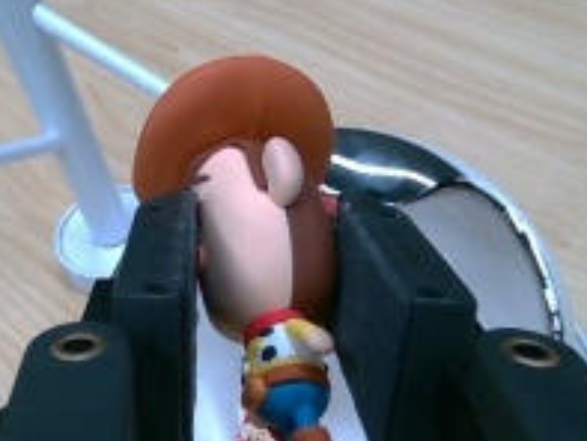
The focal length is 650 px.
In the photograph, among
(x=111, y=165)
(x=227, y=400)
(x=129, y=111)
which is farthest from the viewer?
(x=129, y=111)

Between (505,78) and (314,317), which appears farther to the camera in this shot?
(505,78)

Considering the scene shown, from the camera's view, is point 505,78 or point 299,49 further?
point 299,49

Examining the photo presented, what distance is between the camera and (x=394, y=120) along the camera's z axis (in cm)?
35.9

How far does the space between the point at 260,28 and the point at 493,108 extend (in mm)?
156

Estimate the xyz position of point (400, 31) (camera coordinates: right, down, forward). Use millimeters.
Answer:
(64, -115, 407)

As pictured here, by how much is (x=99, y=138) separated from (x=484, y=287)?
0.252 meters

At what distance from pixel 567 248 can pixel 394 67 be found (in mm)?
146

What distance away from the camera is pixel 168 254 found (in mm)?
83

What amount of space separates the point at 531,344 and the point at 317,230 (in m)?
0.036

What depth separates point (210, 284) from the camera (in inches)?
3.94

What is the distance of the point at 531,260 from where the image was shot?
6.92 inches

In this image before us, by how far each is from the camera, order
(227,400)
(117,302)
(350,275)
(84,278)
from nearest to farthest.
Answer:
(117,302)
(350,275)
(227,400)
(84,278)

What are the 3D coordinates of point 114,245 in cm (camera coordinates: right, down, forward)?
(-8.7, 1.2, 30.6)

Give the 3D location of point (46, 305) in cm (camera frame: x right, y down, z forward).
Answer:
(-12.0, 4.1, 30.1)

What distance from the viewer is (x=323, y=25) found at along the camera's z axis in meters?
0.417

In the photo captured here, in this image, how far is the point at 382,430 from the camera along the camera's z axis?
3.23 inches

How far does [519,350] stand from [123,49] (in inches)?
15.61

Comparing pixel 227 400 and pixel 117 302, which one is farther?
pixel 227 400

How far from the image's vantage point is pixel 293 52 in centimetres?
40.3

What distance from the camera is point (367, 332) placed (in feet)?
0.287

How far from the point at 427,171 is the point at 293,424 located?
0.108 meters

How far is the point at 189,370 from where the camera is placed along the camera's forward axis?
78 millimetres
